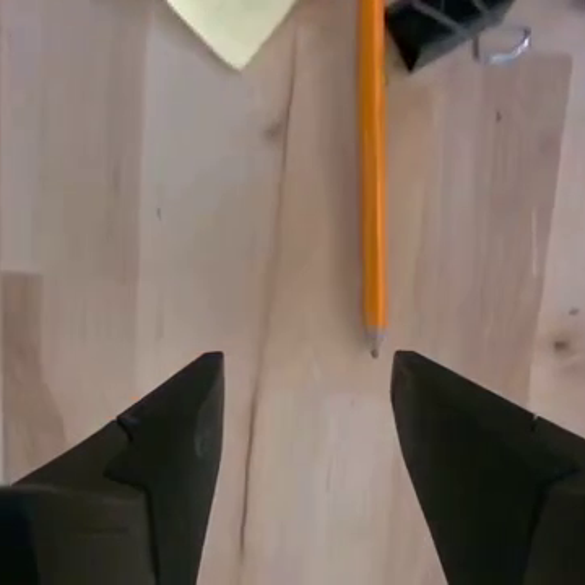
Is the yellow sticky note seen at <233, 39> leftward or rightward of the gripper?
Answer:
left
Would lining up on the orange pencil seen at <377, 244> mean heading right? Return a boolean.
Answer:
true
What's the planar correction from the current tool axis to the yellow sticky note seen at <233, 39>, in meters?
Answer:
0.021 m to the left, 0.070 m up
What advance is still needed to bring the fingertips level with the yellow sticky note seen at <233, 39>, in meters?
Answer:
0.078 m
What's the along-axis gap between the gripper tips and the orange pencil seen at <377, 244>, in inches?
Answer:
2.6 in
